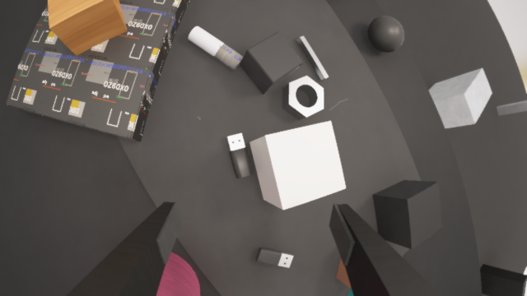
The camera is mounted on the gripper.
lateral gap from the gripper to the block at pixel (85, 22): 4.5 inches left.
left or right from the fingertips to the USB stick: Left.
the driver bit or the nut closer to end-of-arm tool: The nut.
